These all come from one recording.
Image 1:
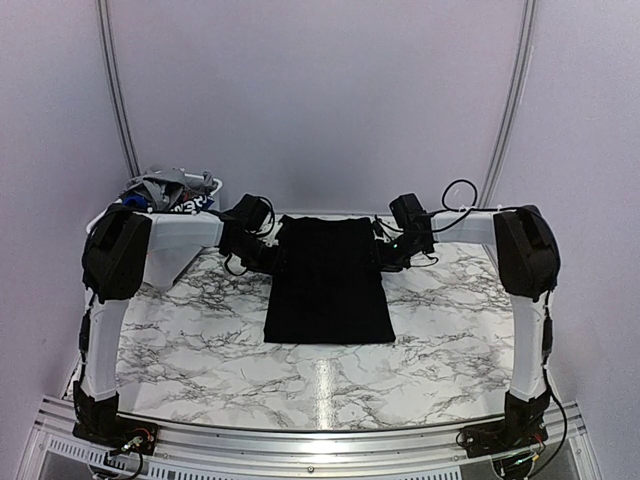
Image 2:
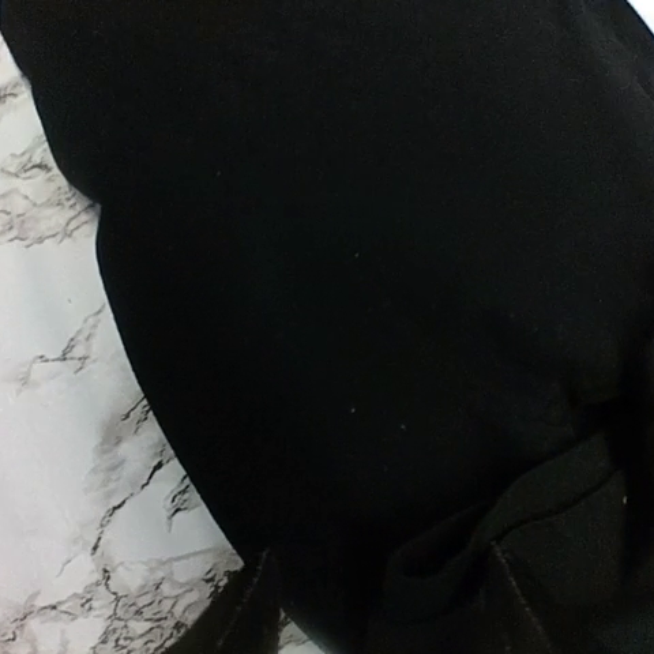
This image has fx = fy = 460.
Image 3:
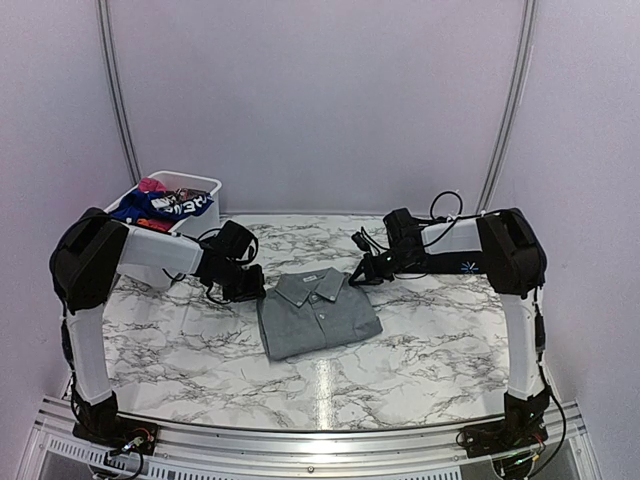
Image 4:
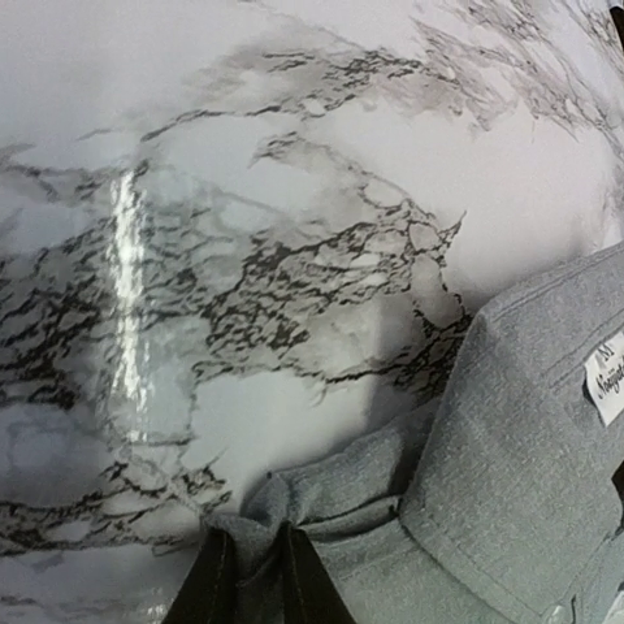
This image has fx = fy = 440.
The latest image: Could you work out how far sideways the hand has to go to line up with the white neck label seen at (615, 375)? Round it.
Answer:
About 5 in right.
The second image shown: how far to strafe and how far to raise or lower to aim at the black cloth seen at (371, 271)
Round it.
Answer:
Roughly 0 in left and 2 in up.
